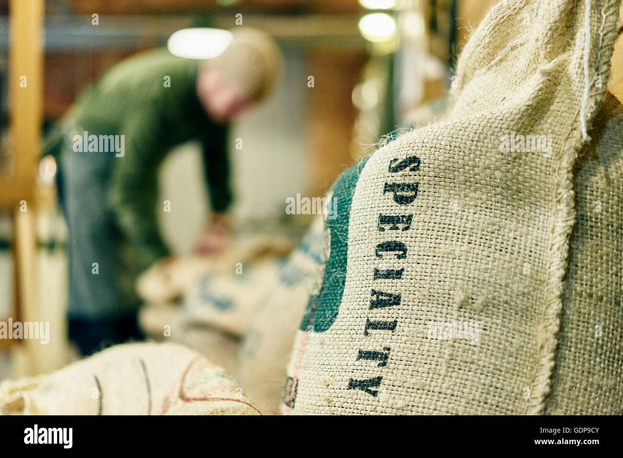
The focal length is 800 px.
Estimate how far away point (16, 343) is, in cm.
245.5
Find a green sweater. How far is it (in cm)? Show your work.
Position in the image: (148, 139)
Opposite edges: (139, 55), (159, 257)
Span in the image = √((159 - 139)² + (257 - 55)²) = 203 px
Physical span ≈ 65.0 cm
Depth = focal length × physical span / span in the image = 800 × 65.0 / 203 = 256.2 cm
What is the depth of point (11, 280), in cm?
249.3
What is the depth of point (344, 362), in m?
1.336
